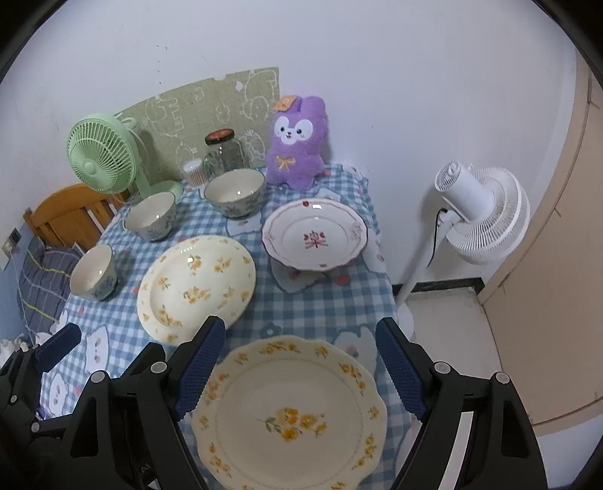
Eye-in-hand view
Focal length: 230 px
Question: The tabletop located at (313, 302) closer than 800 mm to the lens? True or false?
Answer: True.

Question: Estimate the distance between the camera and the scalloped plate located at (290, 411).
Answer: Approx. 228 mm.

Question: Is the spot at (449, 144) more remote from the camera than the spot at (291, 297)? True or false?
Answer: True.

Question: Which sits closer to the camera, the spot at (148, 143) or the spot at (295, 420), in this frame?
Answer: The spot at (295, 420).

